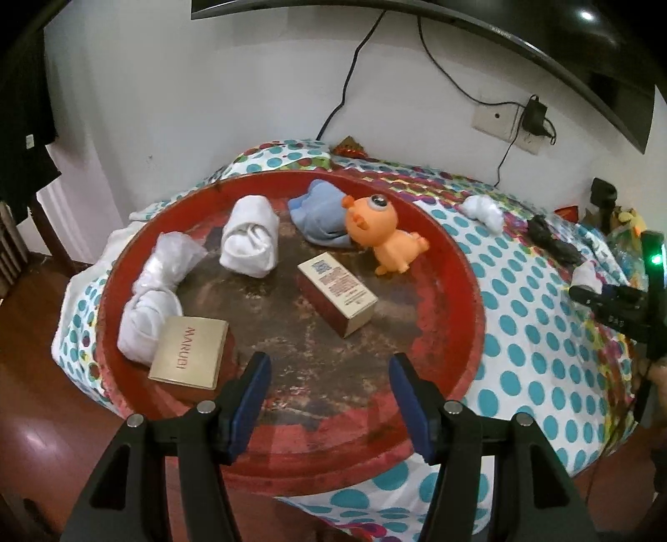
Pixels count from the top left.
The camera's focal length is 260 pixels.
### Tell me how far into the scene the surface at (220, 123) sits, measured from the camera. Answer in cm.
42.3 cm

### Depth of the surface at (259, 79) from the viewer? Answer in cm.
35.1 cm

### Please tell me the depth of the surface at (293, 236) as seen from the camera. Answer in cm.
26.8 cm

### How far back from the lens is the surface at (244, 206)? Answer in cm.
21.1 cm

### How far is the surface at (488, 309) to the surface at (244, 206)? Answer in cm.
25.3 cm

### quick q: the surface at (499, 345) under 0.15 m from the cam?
no

